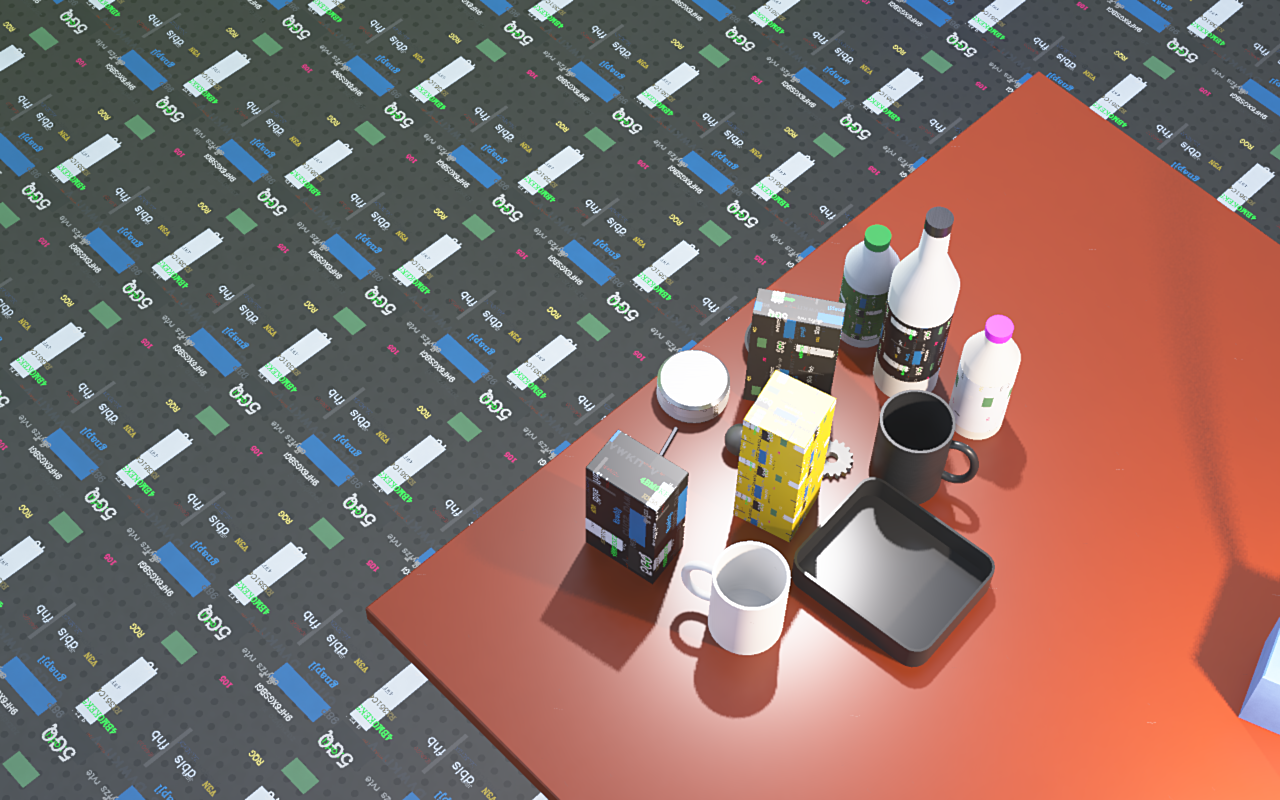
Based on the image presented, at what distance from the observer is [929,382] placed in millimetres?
2521

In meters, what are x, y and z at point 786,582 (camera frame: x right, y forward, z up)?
(0.156, 2.301, -0.194)

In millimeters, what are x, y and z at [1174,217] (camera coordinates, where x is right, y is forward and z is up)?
(667, 2699, 228)

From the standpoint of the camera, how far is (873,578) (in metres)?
2.407

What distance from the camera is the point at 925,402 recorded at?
7.955ft

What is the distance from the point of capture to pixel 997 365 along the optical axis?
7.870 feet

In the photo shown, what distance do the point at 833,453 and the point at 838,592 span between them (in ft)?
0.588

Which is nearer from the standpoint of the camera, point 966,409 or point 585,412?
point 966,409

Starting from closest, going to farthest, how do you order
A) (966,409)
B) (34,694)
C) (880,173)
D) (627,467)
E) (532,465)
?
1. (627,467)
2. (966,409)
3. (34,694)
4. (532,465)
5. (880,173)

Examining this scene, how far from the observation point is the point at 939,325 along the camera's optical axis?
2.418 m

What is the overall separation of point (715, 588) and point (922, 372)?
397mm

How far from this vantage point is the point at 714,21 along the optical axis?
3.857 meters

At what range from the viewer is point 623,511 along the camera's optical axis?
7.588ft

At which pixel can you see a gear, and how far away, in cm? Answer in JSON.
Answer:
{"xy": [841, 462], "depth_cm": 248.2}

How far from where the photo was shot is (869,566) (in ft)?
7.923

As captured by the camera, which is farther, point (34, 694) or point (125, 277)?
point (125, 277)

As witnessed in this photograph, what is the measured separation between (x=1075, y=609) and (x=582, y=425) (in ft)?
3.805

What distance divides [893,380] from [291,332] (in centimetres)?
128.4
